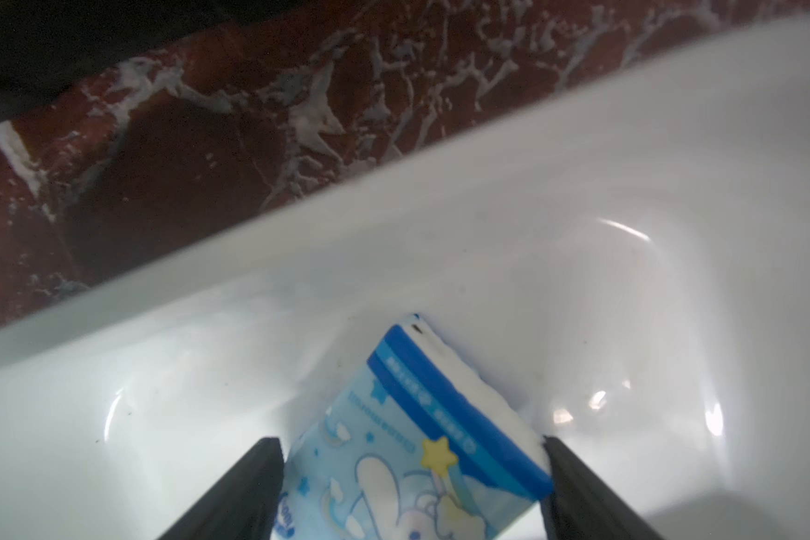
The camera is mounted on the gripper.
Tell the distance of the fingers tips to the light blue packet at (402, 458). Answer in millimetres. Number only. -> 14
